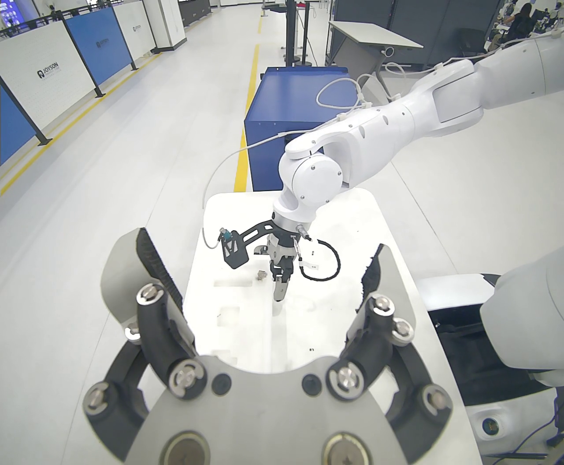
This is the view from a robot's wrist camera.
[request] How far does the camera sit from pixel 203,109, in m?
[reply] 2.626 meters.
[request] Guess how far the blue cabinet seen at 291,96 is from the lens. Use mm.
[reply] 812 millimeters.
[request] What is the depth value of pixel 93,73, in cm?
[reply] 308.3 centimeters.
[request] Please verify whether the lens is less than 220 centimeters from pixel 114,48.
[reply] No.
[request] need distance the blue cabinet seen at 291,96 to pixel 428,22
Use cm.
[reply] 407.0 centimeters.
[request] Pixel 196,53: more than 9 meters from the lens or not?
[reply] No.
